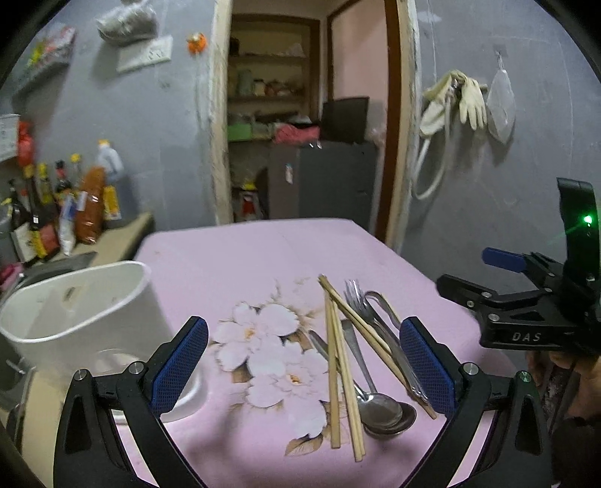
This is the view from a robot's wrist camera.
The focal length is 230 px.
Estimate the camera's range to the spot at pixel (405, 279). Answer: 32.6 cm.
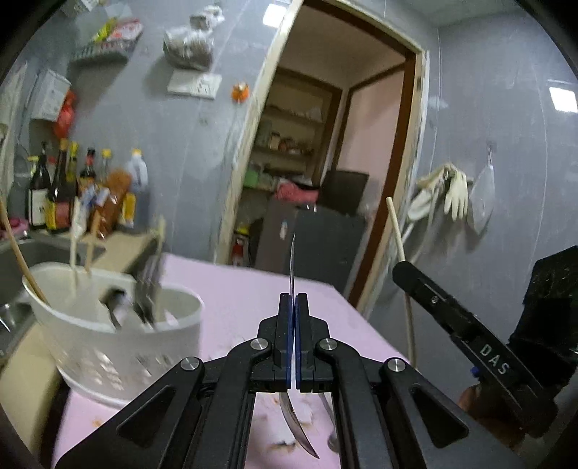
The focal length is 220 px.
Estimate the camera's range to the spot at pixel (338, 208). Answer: 146.9 cm.
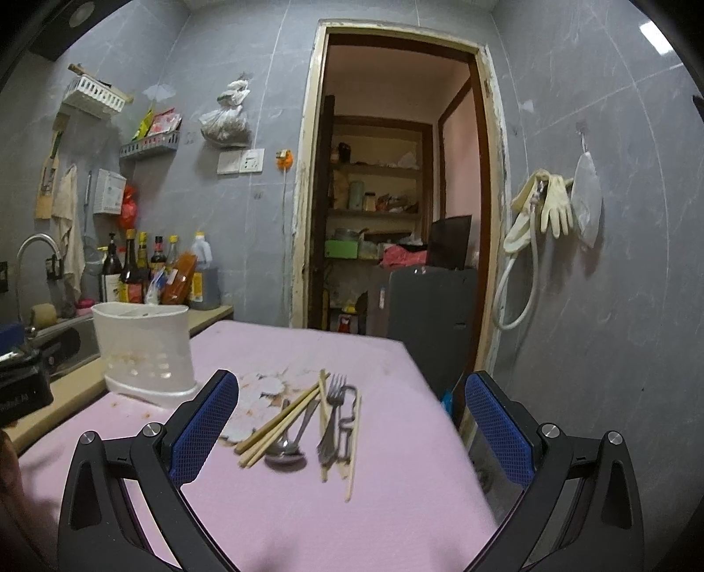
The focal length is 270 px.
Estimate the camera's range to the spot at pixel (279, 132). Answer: 79.9 cm.
